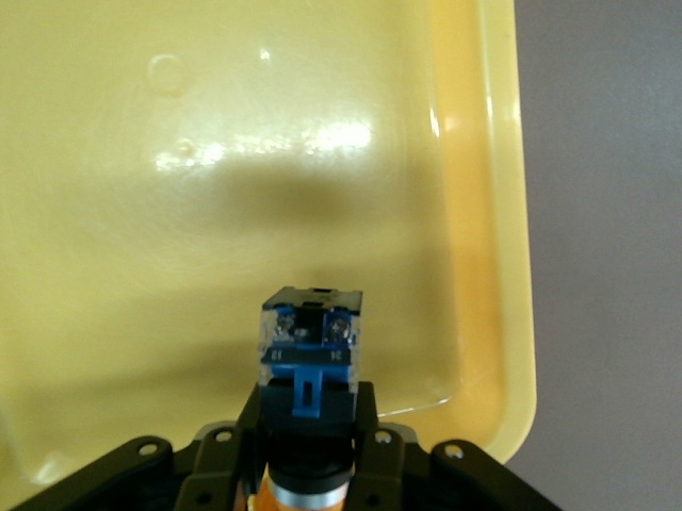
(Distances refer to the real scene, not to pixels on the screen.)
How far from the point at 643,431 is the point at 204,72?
0.289 m

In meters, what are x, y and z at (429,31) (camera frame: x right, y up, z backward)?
(0.037, 0.096, -0.175)

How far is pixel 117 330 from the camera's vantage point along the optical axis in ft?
0.600

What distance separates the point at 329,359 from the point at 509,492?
55 millimetres

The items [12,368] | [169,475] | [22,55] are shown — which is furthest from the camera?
[12,368]

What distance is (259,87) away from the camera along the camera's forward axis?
171 mm

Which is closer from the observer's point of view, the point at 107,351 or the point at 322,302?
the point at 322,302

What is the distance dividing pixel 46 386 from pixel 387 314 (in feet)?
0.519

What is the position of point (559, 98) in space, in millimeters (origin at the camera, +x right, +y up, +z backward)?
(99, 73, -187)

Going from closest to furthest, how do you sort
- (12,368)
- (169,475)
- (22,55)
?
1. (169,475)
2. (22,55)
3. (12,368)

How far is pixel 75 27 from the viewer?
0.159 metres

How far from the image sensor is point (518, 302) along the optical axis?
0.577 feet

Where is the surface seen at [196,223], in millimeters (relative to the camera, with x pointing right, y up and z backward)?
(-64, 15, -178)

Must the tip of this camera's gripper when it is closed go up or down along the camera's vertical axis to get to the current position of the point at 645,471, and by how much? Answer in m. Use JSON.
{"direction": "down", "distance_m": 0.062}

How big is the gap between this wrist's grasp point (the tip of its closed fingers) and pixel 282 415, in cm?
4.5

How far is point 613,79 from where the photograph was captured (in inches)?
7.42

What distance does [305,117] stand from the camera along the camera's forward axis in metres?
0.176

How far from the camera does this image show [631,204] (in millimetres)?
201

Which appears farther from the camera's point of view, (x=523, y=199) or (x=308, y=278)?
(x=308, y=278)

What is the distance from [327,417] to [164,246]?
0.107m

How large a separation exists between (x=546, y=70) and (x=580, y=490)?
0.225 m

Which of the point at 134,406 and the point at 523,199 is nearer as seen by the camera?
the point at 523,199

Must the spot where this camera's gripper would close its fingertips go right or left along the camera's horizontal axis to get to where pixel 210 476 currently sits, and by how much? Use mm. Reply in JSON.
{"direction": "left", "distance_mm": 20}

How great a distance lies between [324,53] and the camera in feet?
0.563

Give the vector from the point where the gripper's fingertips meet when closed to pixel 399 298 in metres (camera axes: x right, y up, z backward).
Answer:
(0.037, 0.040, -0.032)

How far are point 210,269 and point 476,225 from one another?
119mm

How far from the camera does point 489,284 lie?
18.1 centimetres
